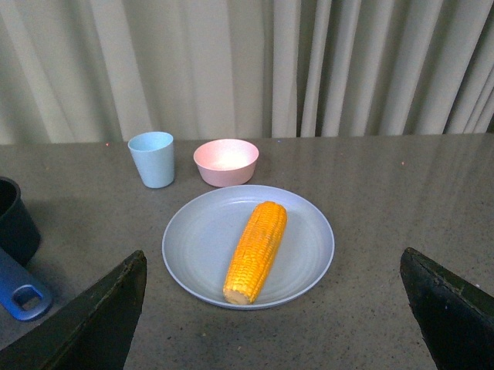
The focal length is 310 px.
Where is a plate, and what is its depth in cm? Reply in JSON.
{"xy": [201, 231], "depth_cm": 44.0}
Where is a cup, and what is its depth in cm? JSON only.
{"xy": [153, 159], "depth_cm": 50.5}
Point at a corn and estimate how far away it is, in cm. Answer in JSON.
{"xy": [256, 250], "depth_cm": 35.4}
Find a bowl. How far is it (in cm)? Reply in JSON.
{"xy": [225, 162], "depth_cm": 59.9}
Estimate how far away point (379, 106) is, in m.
0.714
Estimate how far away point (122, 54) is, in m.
0.595
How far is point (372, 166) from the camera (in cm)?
60.3
